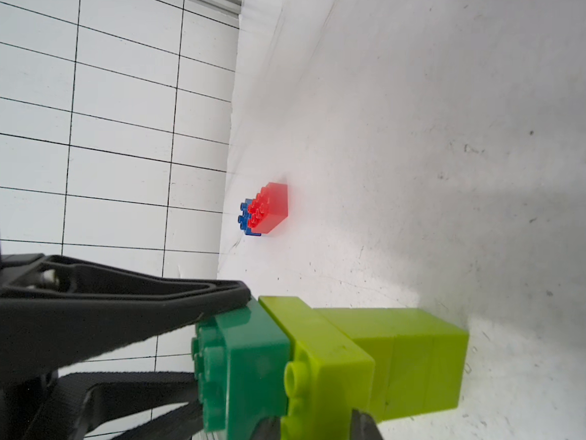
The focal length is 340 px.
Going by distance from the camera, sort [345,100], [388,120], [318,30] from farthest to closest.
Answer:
[318,30] > [345,100] > [388,120]

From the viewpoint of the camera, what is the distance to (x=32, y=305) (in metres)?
0.095

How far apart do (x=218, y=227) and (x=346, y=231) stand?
1.723 ft

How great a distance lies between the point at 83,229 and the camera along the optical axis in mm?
631

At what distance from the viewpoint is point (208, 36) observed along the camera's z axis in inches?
27.95

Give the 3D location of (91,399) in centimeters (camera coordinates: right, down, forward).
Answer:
(-8.0, 6.7, 13.7)

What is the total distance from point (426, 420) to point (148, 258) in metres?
0.623

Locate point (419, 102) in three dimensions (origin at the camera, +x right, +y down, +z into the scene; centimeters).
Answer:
(6.7, -5.7, 17.8)

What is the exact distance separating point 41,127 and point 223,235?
0.343 meters

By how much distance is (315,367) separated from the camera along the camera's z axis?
0.307 feet

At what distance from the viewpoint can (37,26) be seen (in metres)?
0.607

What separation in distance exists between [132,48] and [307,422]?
28.58 inches

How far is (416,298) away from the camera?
0.164m

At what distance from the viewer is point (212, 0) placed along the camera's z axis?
694 mm

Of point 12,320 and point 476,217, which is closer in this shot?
point 12,320

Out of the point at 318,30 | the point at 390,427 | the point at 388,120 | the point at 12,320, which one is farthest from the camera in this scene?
the point at 318,30

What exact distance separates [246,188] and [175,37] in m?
0.371

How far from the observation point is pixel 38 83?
607mm

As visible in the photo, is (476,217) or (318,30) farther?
(318,30)

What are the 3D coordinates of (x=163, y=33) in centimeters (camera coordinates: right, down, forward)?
(-24.2, -32.7, 68.0)

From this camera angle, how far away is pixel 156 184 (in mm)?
676

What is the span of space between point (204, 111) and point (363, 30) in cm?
52.7
